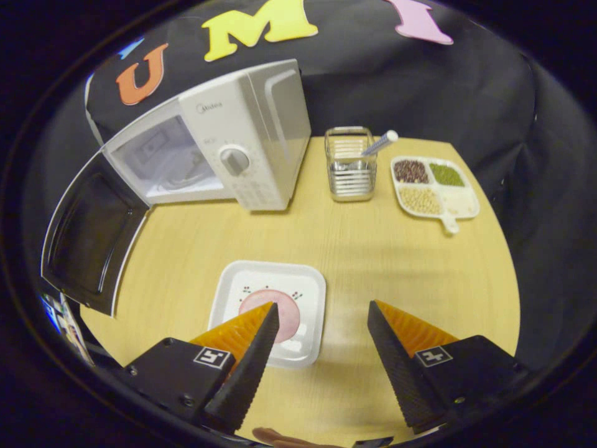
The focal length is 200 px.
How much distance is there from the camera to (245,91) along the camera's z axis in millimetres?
153

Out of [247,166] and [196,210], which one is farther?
[196,210]

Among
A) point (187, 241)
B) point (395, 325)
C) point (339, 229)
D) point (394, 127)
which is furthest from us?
point (394, 127)

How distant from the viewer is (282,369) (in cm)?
17.4

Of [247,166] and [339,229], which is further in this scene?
[339,229]

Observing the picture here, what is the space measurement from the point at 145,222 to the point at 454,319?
652 mm

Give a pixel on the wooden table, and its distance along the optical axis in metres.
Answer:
(351, 249), 0.258 metres

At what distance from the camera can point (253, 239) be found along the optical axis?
30.4 centimetres

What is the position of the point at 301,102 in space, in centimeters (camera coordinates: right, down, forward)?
(0.0, -30.8, 36.7)

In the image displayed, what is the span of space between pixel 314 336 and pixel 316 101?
57.1cm

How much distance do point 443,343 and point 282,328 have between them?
0.184 meters

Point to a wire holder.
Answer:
(350, 165)

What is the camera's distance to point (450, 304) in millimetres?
174

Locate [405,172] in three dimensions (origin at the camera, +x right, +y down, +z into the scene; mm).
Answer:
(184, -104, 299)

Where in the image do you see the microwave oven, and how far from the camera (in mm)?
(239, 143), 204 mm

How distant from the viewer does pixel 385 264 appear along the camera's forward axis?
232mm

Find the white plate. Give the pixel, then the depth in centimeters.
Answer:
(308,292), 23.0 centimeters

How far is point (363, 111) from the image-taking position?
0.443m

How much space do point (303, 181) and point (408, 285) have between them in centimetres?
27.0

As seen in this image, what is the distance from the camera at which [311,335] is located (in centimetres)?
19.5

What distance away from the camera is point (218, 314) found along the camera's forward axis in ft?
0.729
